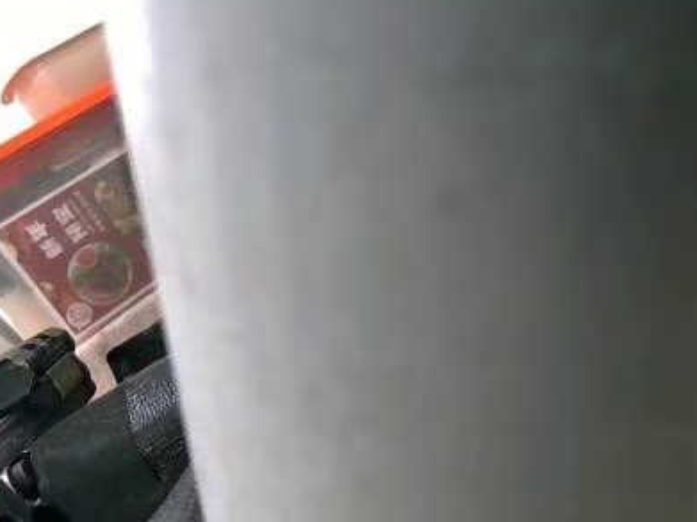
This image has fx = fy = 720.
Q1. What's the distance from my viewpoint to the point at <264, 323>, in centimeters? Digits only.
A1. 5.0

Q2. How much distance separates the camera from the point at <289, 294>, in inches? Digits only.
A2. 1.9

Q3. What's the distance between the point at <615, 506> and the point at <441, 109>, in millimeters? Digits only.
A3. 29

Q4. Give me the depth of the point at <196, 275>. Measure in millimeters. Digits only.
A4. 52

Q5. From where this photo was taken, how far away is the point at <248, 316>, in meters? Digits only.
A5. 0.050

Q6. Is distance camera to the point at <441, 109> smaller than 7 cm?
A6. Yes.

